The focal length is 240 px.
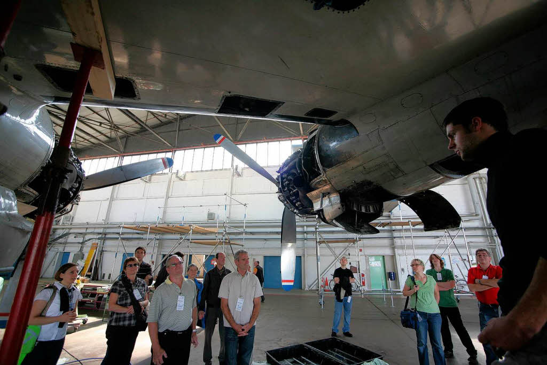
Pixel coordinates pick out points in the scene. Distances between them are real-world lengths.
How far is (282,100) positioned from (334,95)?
0.62 metres

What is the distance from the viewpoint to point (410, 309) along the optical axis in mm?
4133

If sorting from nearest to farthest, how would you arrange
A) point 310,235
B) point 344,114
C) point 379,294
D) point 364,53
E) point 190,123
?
1. point 364,53
2. point 344,114
3. point 379,294
4. point 310,235
5. point 190,123

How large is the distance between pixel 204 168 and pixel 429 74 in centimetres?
1938

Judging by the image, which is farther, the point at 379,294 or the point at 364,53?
the point at 379,294

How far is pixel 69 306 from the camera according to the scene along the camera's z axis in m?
3.08

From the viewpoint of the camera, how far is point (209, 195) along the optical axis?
19.4 metres

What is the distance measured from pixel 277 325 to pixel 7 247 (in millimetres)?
6212

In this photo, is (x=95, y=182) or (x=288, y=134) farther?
(x=288, y=134)

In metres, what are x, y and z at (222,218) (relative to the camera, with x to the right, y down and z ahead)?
(-3.88, 2.72, 18.59)

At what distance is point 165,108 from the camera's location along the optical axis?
297 centimetres

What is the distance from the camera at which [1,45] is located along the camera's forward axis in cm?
103

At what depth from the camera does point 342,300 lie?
599cm

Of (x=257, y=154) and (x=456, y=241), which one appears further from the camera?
(x=257, y=154)

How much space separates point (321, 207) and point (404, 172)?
4.81ft

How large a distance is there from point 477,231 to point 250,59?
18114 mm

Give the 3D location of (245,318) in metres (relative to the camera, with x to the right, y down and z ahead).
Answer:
(-0.40, 1.92, 3.44)

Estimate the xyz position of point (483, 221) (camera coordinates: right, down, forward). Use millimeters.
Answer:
(12697, 2355, 14758)

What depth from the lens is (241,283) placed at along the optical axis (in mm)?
3598

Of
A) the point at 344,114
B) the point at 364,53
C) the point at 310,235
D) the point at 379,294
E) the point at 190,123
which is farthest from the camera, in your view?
the point at 190,123

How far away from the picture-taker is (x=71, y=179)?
4.62 m

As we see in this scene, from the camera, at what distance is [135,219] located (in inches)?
799

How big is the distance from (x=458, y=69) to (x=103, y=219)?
25050mm
